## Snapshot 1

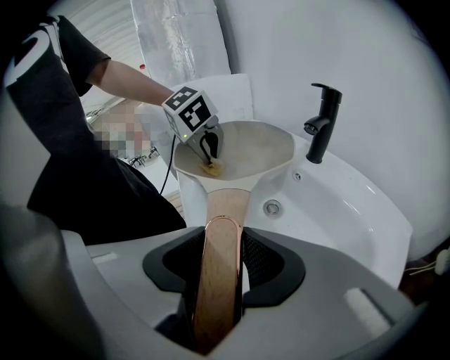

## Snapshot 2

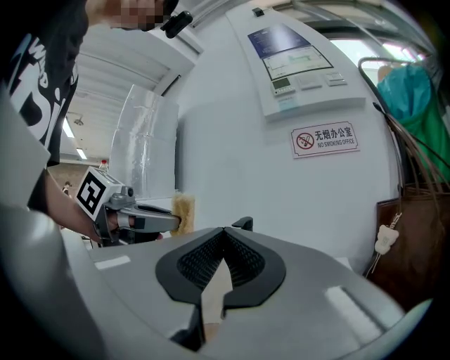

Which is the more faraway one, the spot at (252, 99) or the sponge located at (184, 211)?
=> spot at (252, 99)
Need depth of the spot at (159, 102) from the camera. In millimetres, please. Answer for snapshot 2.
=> 530
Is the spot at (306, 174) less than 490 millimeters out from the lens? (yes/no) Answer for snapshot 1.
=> Yes.
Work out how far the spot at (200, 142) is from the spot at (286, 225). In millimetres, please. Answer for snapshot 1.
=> 311
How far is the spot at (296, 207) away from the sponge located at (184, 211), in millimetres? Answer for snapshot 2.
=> 349
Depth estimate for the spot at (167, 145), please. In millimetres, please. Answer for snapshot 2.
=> 577
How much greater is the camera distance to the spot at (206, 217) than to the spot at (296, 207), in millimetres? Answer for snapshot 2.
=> 210
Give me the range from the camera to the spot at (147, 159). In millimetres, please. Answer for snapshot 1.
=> 2598
